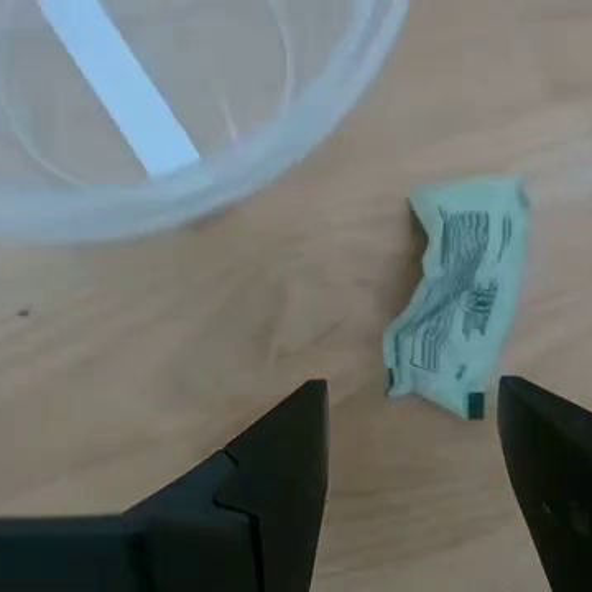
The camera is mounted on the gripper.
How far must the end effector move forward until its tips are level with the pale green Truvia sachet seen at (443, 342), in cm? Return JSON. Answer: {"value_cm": 1.7}
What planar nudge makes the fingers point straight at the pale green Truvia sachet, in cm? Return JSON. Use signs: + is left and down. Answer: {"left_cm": -0.9, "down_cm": -0.4}
